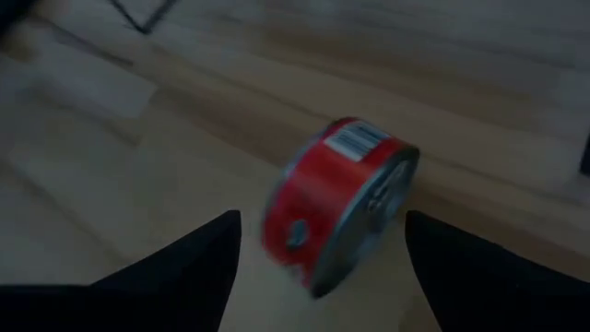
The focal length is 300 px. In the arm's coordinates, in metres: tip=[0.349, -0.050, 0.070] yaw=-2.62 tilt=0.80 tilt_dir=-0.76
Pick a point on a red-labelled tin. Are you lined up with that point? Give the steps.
Red-labelled tin: pixel (340, 205)
Going straight down, the gripper lands at: (329, 221)
Error right in the image ≈ 0.005 m
Error up in the image ≈ 0.005 m
Image right, in the arm's axes = (cos(yaw), sin(yaw)) = (cos(-2.62), sin(-2.62)) = (-0.867, -0.498)
Image up, in the arm's axes = (-sin(yaw), cos(yaw)) = (0.498, -0.867)
Move = error right × image right + error up × image up = 0.005 × (-0.867, -0.498) + 0.005 × (0.498, -0.867) = (-0.002, -0.007) m
New position = tip + move = (0.349, -0.050) + (-0.002, -0.007) = (0.347, -0.057) m
Length of the move = √((-0.002)² + (-0.007)²) = 0.007 m
Lined up (within 0.02 m)? 0.007 < 0.02, so yes
